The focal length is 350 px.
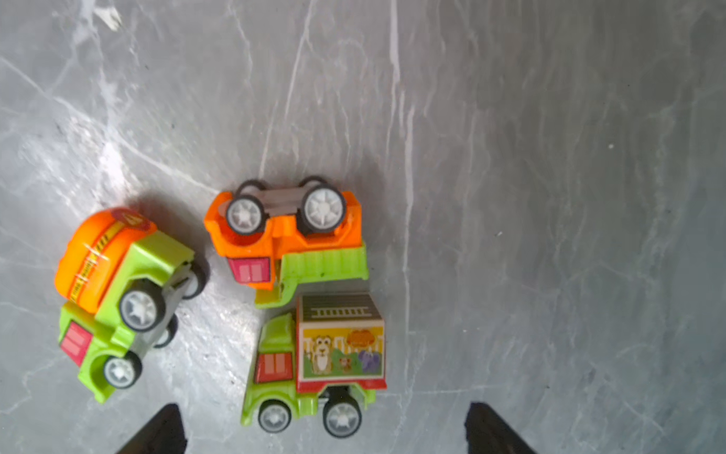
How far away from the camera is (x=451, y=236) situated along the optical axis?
5.68 inches

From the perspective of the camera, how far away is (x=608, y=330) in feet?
0.559

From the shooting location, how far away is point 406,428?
163 millimetres

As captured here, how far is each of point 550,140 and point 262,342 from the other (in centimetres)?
12.7

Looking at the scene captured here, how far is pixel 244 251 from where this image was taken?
101 mm

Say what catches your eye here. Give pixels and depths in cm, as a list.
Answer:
- green box truck [312, 367]: 11.5 cm
- orange truck [285, 236]: 10.5 cm

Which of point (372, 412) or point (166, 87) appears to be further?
point (372, 412)

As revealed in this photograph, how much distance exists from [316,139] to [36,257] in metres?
0.108

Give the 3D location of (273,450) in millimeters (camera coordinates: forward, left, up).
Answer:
(153, 40, -92)

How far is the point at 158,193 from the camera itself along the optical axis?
11.8 cm

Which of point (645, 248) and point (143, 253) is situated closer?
point (143, 253)

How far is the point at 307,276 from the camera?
109mm

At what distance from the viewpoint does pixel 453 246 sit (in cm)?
14.5

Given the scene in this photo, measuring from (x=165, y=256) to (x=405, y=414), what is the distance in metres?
0.120

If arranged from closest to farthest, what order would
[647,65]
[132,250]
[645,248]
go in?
[132,250] → [647,65] → [645,248]

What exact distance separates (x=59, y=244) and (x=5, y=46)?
0.061m

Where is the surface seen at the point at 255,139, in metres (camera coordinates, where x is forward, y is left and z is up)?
(0.120, 0.038, 0.029)

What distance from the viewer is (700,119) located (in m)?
0.153
